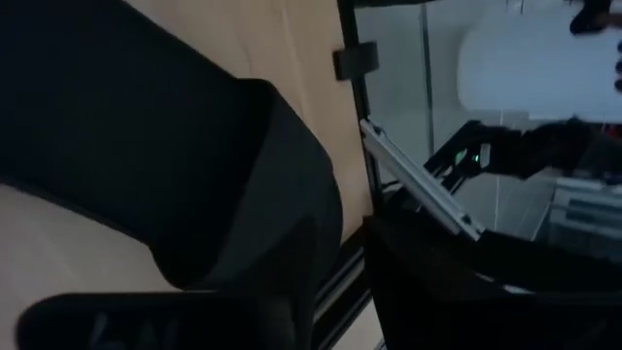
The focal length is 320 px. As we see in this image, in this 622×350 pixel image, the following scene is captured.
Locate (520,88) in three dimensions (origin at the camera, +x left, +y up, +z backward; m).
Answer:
(-1.500, 0.646, -2.252)

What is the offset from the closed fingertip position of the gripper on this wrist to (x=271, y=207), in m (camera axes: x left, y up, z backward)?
(0.034, 0.002, -0.073)

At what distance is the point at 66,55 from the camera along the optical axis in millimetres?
131

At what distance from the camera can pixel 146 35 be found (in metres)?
0.15

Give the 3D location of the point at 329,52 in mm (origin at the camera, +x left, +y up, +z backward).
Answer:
(-14, 107, -265)

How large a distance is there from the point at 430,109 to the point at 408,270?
2268 millimetres

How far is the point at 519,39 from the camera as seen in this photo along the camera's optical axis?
7.063 feet

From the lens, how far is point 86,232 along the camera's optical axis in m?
0.16

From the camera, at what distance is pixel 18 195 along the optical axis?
0.14 m

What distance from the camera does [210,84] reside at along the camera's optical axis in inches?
6.86

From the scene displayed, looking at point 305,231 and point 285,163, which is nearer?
point 305,231

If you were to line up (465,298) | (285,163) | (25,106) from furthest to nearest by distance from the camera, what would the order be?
(285,163), (25,106), (465,298)

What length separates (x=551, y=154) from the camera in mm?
406

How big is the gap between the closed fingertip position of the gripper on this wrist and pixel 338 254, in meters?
0.21

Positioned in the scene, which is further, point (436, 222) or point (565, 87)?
point (565, 87)

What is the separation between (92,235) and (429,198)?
0.27m

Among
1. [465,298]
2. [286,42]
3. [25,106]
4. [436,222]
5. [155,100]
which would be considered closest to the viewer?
[465,298]

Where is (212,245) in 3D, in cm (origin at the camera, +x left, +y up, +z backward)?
(5.2, -3.5, -16.3)

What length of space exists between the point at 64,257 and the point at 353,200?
0.779 ft

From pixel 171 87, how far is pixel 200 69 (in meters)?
0.02

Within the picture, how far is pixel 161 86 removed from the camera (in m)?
0.16

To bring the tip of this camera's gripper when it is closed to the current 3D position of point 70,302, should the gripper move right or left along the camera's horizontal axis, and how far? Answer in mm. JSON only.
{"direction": "left", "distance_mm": 37}

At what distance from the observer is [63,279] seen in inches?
6.16

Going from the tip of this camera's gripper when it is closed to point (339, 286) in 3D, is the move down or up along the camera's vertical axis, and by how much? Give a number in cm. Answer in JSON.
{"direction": "down", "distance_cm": 8.8}

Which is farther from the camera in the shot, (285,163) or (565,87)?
(565,87)

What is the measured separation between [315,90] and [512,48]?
2538 millimetres

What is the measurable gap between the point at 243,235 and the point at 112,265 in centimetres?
7.5
